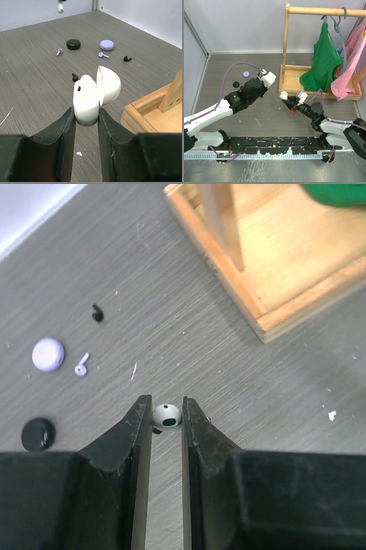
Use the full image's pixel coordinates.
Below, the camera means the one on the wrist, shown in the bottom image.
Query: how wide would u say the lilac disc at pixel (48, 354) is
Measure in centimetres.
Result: 4.9 cm
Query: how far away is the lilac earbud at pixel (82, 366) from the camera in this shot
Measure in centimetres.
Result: 41.5 cm
